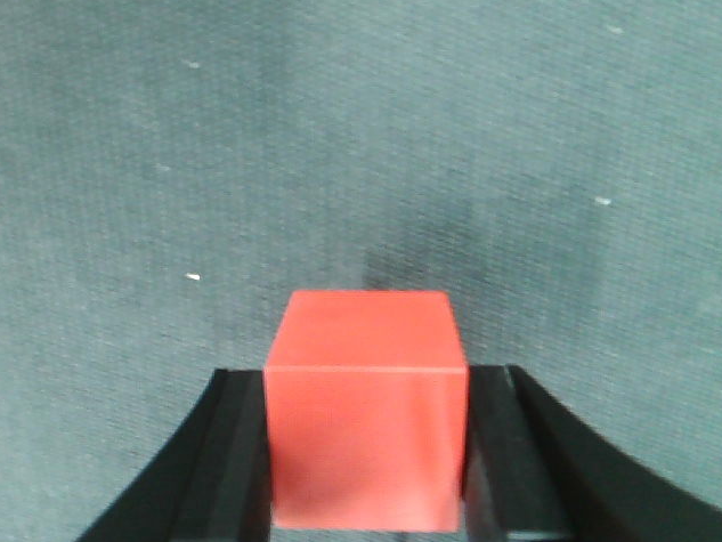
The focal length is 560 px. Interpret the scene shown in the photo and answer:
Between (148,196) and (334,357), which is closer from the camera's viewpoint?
(334,357)

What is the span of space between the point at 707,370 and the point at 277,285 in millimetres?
105

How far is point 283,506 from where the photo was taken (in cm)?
10.3

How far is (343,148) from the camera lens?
0.12m

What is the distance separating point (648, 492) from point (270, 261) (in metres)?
0.09

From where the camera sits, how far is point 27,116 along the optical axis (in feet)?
0.40

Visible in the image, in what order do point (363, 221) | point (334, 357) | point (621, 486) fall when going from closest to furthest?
point (621, 486), point (334, 357), point (363, 221)

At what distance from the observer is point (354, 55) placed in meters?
0.12

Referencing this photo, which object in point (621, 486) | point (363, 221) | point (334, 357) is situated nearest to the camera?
point (621, 486)

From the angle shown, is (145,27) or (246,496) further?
(145,27)

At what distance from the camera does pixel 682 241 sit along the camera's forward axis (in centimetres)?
12.9

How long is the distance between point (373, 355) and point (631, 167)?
73mm

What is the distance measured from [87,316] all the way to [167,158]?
0.04 metres

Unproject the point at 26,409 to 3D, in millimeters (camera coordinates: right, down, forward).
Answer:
(-84, 35, 144)

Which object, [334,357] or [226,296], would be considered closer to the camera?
[334,357]

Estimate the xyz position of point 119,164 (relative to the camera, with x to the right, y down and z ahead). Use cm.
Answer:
(-5.4, -2.4, 12.6)

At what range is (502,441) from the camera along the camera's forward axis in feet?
0.31

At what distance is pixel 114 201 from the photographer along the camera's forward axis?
128mm

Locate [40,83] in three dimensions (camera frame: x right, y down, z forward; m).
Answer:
(-0.069, -0.040, 0.121)

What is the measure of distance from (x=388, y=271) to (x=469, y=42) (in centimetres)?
5.2

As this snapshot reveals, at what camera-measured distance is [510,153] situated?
0.12 meters

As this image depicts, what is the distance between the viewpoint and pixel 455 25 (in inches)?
4.55

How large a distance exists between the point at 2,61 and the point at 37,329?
0.06 m
